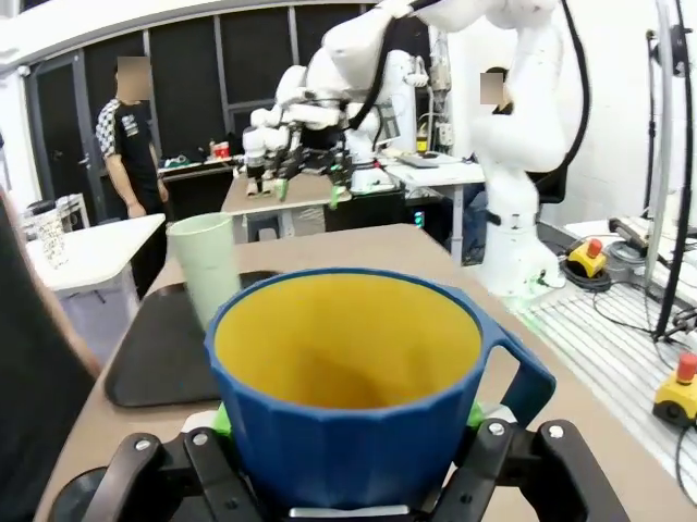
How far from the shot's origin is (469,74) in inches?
152.53

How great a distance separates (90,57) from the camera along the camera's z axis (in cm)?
352.4

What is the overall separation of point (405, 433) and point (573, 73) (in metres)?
3.24

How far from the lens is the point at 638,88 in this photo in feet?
6.04

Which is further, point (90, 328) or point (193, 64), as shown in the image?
point (193, 64)

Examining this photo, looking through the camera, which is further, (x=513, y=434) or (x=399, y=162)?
(x=399, y=162)

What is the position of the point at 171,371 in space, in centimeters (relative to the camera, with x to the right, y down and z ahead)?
(-22.4, 13.3, 45.9)

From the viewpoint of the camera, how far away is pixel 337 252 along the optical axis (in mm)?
805

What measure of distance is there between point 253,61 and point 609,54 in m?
3.67

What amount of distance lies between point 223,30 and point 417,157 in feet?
9.96

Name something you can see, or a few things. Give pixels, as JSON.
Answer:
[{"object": "mug", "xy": [349, 402]}]

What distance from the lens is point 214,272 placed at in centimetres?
49.9

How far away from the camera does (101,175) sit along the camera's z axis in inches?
159.56

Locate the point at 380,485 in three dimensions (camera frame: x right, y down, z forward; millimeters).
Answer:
(8, 49, 79)

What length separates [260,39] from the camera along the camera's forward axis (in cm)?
397.1

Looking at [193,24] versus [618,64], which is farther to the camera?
[193,24]

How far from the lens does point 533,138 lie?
67.1 centimetres

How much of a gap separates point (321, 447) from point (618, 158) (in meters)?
2.92
